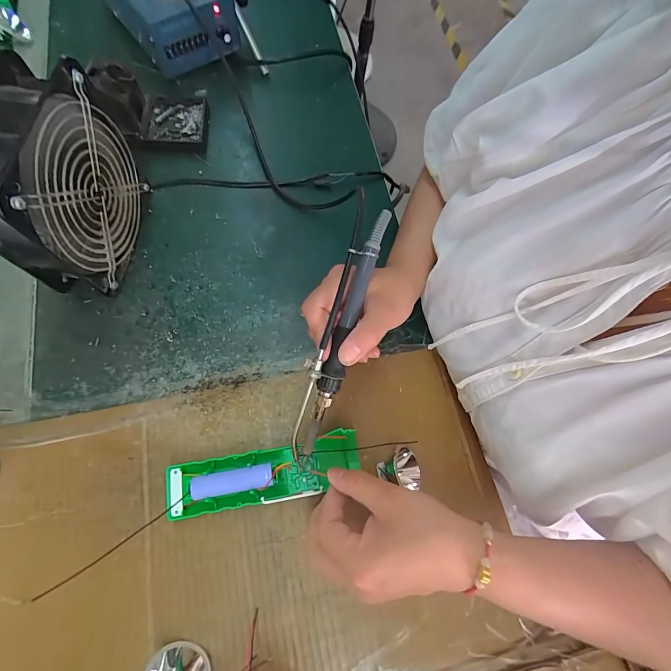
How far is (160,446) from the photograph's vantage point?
1.019 feet

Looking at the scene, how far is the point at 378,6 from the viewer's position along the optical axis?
2.701ft

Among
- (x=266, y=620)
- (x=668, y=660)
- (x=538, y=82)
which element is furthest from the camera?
(x=266, y=620)

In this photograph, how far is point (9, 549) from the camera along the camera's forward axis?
273 mm

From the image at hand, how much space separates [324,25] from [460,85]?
14.26 inches

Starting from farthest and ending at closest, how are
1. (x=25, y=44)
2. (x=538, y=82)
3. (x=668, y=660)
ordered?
(x=25, y=44), (x=668, y=660), (x=538, y=82)

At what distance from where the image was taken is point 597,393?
0.651 ft

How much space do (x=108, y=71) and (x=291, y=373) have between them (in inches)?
13.14

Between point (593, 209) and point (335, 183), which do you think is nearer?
point (593, 209)

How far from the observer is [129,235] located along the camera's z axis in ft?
1.167

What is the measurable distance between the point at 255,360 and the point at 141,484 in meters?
0.143

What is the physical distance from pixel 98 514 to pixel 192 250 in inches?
10.16

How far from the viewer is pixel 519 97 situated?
0.651ft

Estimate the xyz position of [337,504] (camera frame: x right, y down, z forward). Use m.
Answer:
(0.001, 0.124, 0.256)

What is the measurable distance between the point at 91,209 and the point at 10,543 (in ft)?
0.899

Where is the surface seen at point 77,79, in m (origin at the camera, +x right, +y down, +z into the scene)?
(-0.190, -0.188, 0.259)

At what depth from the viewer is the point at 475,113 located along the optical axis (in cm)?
22.9

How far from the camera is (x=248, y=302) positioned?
36.9 cm

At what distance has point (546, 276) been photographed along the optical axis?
0.216 meters

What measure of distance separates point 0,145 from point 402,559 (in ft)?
1.221

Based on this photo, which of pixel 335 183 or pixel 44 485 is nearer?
pixel 44 485

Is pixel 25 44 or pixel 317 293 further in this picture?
pixel 25 44

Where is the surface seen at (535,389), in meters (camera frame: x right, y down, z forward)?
(0.131, 0.036, 0.230)
